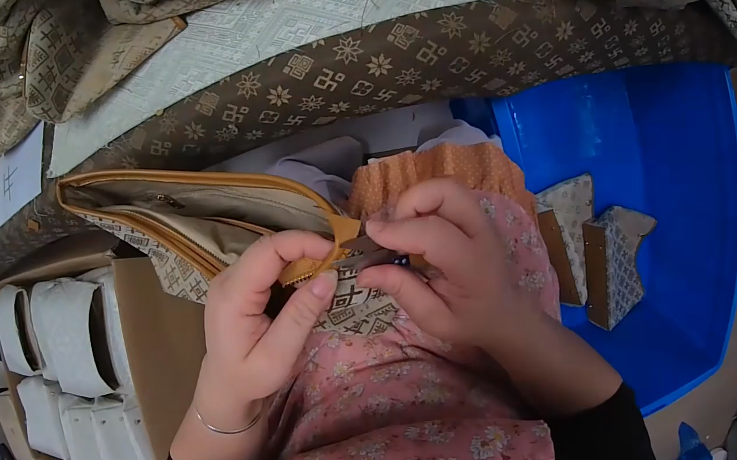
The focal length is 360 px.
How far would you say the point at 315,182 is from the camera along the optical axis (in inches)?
17.18

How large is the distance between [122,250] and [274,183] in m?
0.484

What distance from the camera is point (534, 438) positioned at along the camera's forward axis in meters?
0.201

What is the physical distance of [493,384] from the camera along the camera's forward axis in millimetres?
328

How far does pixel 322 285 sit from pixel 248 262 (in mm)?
42

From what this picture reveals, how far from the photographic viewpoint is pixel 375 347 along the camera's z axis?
1.251 ft

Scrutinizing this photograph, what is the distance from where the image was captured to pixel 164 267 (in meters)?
0.391

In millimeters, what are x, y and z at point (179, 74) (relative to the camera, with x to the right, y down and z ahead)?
(-186, -160, 298)

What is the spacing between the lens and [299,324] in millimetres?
182

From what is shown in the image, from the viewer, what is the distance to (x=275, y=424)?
354 mm

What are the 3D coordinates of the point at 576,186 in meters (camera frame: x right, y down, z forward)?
(0.537, -0.114, 0.794)

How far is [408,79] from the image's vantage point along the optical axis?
1.013 feet

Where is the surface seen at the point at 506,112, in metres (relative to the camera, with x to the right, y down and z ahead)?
(0.187, -0.156, 0.432)

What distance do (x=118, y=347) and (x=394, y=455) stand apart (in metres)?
0.607

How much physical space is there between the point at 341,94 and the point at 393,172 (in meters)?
0.164

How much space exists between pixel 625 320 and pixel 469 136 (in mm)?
802

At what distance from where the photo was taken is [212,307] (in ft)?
0.590
